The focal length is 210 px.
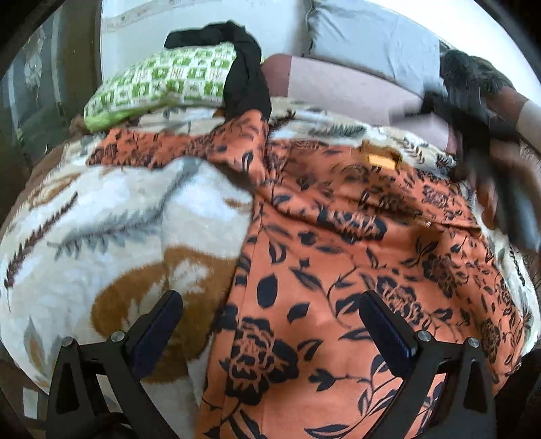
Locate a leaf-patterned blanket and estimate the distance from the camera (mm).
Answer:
(112, 216), 207 mm

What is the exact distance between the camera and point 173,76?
0.343 meters

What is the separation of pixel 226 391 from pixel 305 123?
546 millimetres

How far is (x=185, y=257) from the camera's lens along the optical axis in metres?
0.170

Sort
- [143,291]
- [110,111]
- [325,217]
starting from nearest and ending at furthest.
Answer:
1. [143,291]
2. [325,217]
3. [110,111]

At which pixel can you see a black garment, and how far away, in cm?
(247, 78), 39.3 cm

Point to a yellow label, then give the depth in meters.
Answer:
(380, 159), 0.382 meters

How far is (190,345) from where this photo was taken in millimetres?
128

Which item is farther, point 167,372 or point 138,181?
point 138,181

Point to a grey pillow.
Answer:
(372,37)

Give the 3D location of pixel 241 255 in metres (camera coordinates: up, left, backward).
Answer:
(-0.022, 0.026, -0.192)

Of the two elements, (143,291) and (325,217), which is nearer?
(143,291)

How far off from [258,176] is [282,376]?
8.15 inches

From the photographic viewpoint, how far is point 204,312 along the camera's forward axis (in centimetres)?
14.7

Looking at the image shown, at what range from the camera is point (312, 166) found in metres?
0.319

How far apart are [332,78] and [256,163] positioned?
0.508m

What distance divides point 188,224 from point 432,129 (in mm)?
821

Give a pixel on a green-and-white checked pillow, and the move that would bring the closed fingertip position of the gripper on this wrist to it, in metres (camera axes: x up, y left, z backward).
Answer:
[162,84], offset (0.382, 0.251, -0.218)

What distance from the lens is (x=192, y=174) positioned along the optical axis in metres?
0.226

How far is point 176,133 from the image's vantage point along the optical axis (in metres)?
0.370

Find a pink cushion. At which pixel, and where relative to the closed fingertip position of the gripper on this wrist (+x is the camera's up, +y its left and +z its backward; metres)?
(355,88), offset (0.483, -0.268, -0.361)

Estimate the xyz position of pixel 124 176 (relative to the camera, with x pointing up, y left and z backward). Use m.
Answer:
(0.088, 0.230, -0.263)

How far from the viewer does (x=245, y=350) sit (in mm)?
133
